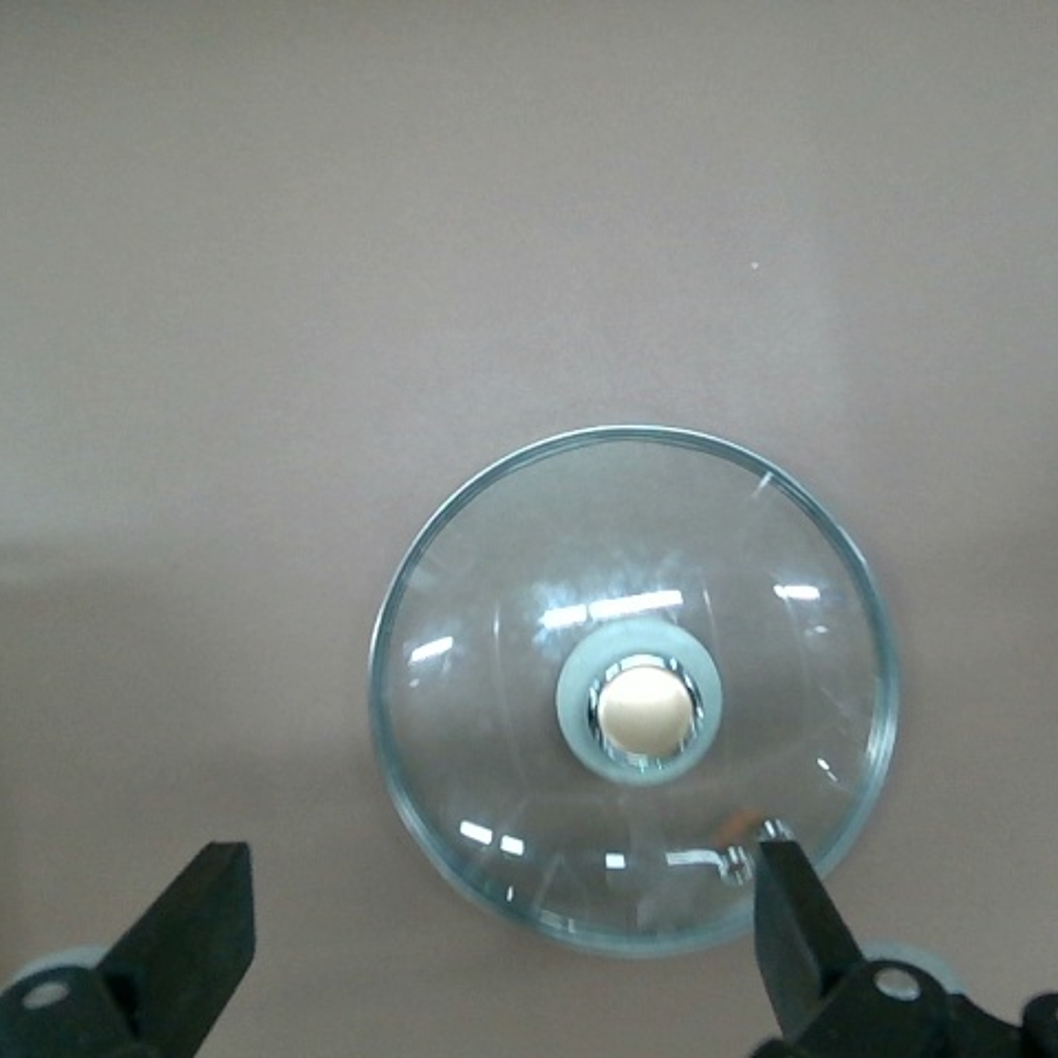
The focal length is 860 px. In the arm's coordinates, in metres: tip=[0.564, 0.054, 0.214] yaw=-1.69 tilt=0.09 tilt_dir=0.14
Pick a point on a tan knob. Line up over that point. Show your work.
Tan knob: at (644, 704)
Spot straight below the gripper: (551, 670)
Offset right in the image: about 0.040 m
Offset up in the image: about -0.005 m
Image right, in the arm's axes = (cos(yaw), sin(yaw)) = (cos(-1.69), sin(-1.69)) = (-0.119, -0.993)
Image up, in the arm's axes = (-sin(yaw), cos(yaw)) = (0.993, -0.119)
Move = offset right * image right + offset up * image up = 0.040 * (-0.119, -0.993) + (-0.005) * (0.993, -0.119) = (-0.010, -0.039) m
Target = tip + move = (0.564, 0.054) + (-0.010, -0.039) = (0.554, 0.015) m
Length of the move = sqrt((-0.010)^2 + (-0.039)^2) = 0.040 m
Lined up to begin with (within 0.02 m)? 0.040 >= 0.02, so no
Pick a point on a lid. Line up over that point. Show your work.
Lid: at (633, 662)
Spot straight below the gripper: (551, 670)
Offset right in the image: about 0.036 m
Offset up in the image: about 0.010 m
Image right, in the arm's axes = (cos(yaw), sin(yaw)) = (cos(-1.69), sin(-1.69)) = (-0.119, -0.993)
Image up, in the arm's axes = (-sin(yaw), cos(yaw)) = (0.993, -0.119)
Move = offset right * image right + offset up * image up = 0.036 * (-0.119, -0.993) + 0.010 * (0.993, -0.119) = (0.006, -0.037) m
Target = tip + move = (0.564, 0.054) + (0.006, -0.037) = (0.570, 0.017) m
Length of the move = sqrt(0.006^2 + (-0.037)^2) = 0.037 m
Lined up to begin with (within 0.02 m)? 0.037 >= 0.02, so no
